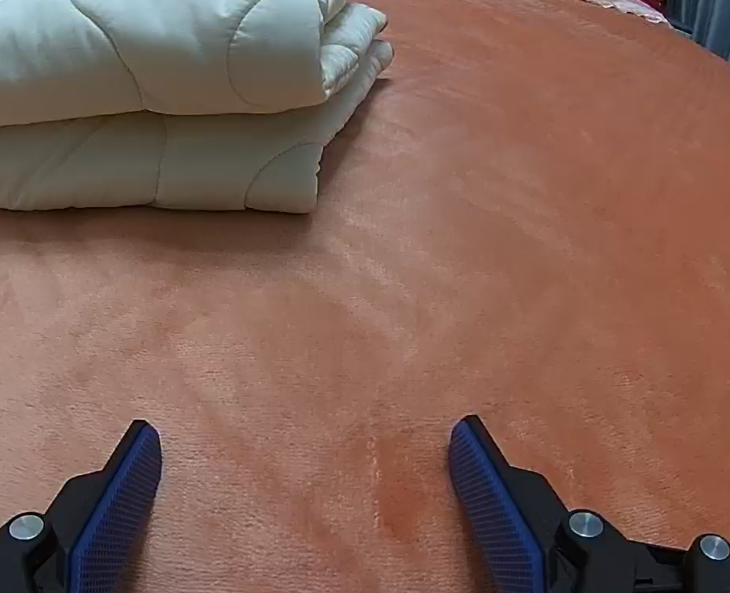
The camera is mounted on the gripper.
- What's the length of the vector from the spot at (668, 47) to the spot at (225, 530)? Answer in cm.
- 111.9 cm
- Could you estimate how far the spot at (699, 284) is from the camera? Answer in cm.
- 18.9 cm
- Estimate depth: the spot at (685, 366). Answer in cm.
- 15.3 cm
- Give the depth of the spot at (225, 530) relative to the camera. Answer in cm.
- 10.4 cm
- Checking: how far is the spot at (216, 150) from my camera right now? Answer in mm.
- 177 mm
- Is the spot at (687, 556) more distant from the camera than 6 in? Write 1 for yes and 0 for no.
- 0
